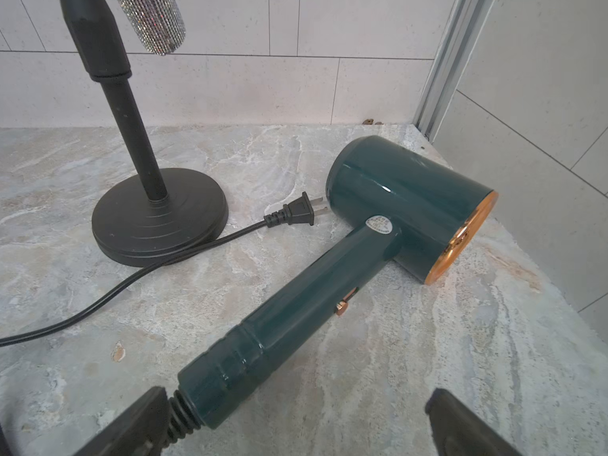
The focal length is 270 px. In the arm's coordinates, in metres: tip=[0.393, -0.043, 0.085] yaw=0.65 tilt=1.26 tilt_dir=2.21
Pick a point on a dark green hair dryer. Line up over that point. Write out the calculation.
Dark green hair dryer: pixel (414, 209)
Spot straight below the gripper: (292, 447)
Error right in the image ≈ 0.082 m
Error up in the image ≈ 0.120 m
Image right, in the arm's axes = (cos(yaw), sin(yaw)) = (cos(0.65), sin(0.65)) = (0.796, 0.605)
Image up, in the arm's axes = (-sin(yaw), cos(yaw)) = (-0.605, 0.796)
Move = error right · image right + error up · image up = 0.082 · (0.796, 0.605) + 0.120 · (-0.605, 0.796) = (-0.007, 0.145) m
Target = tip + move = (0.393, -0.043) + (-0.007, 0.145) = (0.386, 0.102) m
Length of the move = √((-0.007)² + 0.145²) = 0.145 m
Lined up before moving (within 0.02 m)? 0.145 ≥ 0.02, so no
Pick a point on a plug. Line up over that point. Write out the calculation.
Plug: pixel (301, 210)
Spot straight below the gripper: (292, 447)
Error right in the image ≈ 0.004 m
Error up in the image ≈ 0.168 m
Image right, in the arm's axes = (cos(yaw), sin(yaw)) = (cos(0.65), sin(0.65)) = (0.796, 0.605)
Image up, in the arm's axes = (-sin(yaw), cos(yaw)) = (-0.605, 0.796)
Move = error right · image right + error up · image up = 0.004 · (0.796, 0.605) + 0.168 · (-0.605, 0.796) = (-0.098, 0.136) m
Target = tip + move = (0.393, -0.043) + (-0.098, 0.136) = (0.295, 0.093) m
Length of the move = √((-0.098)² + 0.136²) = 0.168 m
Lined up before moving (within 0.02 m)? 0.168 ≥ 0.02, so no
